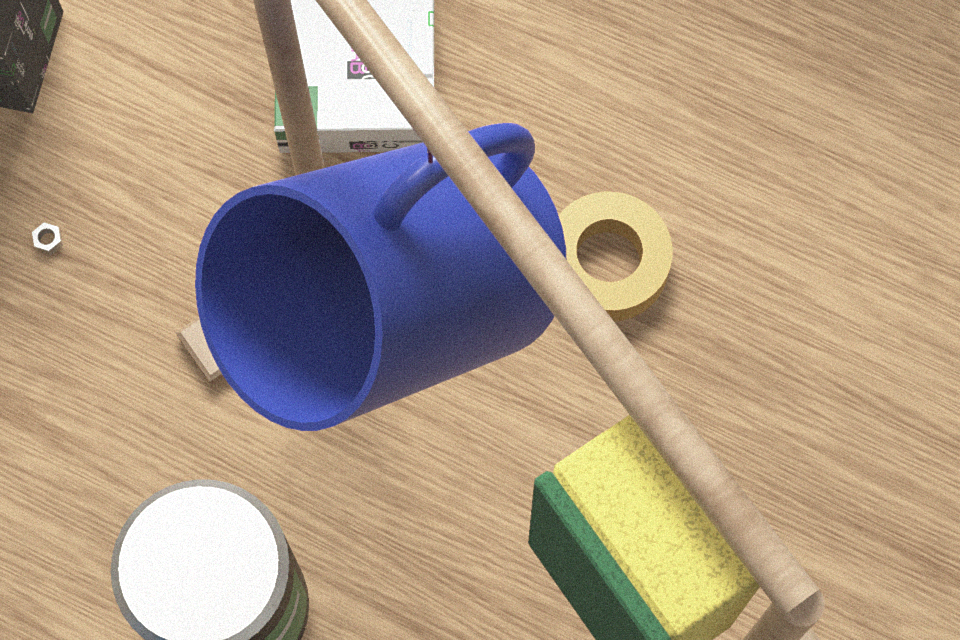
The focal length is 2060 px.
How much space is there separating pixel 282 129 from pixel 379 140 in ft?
0.16

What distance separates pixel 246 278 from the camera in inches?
28.09

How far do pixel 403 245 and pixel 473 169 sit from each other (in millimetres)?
70

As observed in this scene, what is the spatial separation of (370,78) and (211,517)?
25.4 centimetres

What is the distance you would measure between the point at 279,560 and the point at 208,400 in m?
0.15

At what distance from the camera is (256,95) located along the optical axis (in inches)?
40.60

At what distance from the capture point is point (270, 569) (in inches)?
33.41

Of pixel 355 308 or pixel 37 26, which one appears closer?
pixel 355 308

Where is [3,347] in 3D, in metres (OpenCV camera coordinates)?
(-0.230, 0.013, 0.992)

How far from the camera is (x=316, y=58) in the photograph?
1005 mm

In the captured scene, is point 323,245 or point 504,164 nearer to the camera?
point 504,164

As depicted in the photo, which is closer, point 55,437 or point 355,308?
point 355,308

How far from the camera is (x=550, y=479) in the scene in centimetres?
58.9

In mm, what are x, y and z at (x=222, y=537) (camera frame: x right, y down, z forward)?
(-107, 90, 853)

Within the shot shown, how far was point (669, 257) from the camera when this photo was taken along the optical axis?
98.5 cm

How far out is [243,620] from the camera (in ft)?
2.76

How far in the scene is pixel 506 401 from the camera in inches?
38.72
